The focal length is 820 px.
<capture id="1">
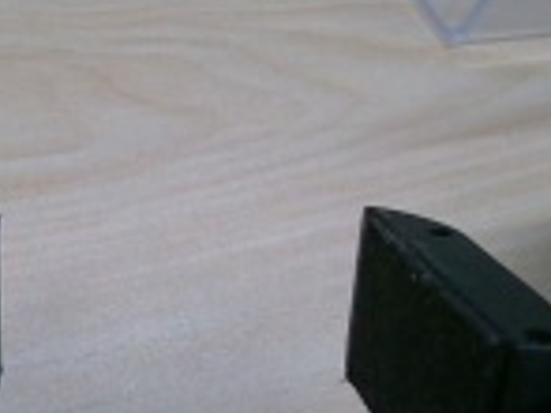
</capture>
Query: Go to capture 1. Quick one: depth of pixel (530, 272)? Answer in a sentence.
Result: The z-distance from the camera to pixel (530, 272) is 0.191 m.
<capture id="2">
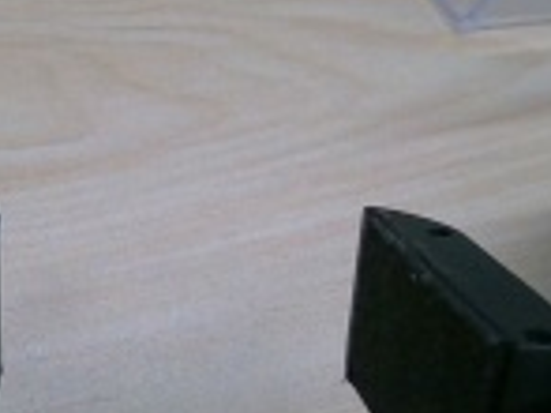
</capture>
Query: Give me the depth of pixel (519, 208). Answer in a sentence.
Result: The z-distance from the camera to pixel (519, 208) is 0.196 m.
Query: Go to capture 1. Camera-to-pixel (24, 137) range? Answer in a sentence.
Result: Pixel (24, 137) appears at a camera distance of 0.168 m.
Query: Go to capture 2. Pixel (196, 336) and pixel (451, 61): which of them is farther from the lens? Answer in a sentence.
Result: Of the two, pixel (196, 336) and pixel (451, 61), the farther is pixel (451, 61).
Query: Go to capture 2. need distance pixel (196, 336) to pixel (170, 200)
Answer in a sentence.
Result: The 3D distance between pixel (196, 336) and pixel (170, 200) comes to 0.031 m.
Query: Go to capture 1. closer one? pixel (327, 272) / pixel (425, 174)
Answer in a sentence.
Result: Of pixel (327, 272) and pixel (425, 174), the lower depth value goes to pixel (327, 272).
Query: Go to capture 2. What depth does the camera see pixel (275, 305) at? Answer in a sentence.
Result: The estimated depth of pixel (275, 305) from the camera is 0.158 m.
